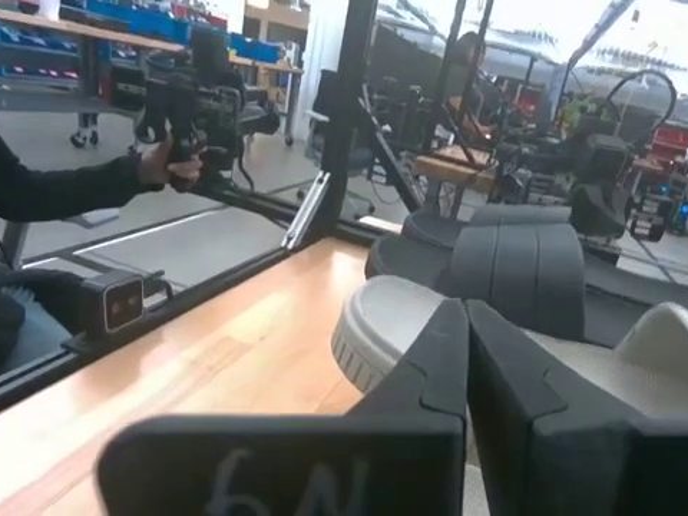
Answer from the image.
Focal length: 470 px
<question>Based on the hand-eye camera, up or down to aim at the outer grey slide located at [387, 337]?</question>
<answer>Down.</answer>
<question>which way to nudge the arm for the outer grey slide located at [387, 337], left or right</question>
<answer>Left.</answer>
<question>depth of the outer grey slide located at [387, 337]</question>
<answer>About 0.171 metres from the camera.</answer>
